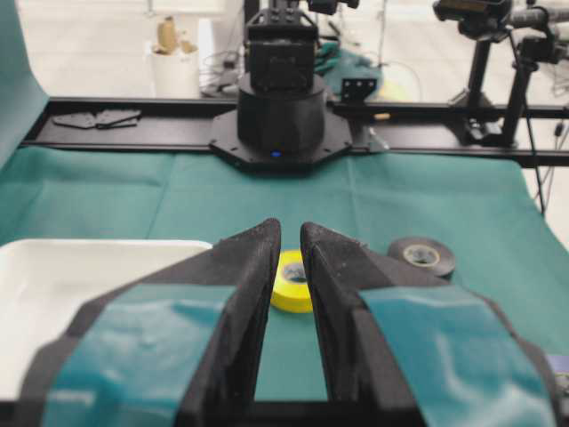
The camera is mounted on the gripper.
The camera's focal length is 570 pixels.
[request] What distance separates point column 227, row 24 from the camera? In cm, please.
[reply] I'd estimate 408.8 centimetres.
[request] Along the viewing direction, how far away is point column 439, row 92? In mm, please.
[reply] Its depth is about 3251 millimetres.
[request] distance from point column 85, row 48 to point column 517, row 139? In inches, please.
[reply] Approximately 138.2 inches.
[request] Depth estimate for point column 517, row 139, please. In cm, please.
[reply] Estimated at 93.1 centimetres.
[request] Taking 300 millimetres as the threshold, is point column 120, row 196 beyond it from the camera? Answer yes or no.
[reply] yes
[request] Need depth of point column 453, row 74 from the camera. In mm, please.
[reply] 3534 millimetres or so.
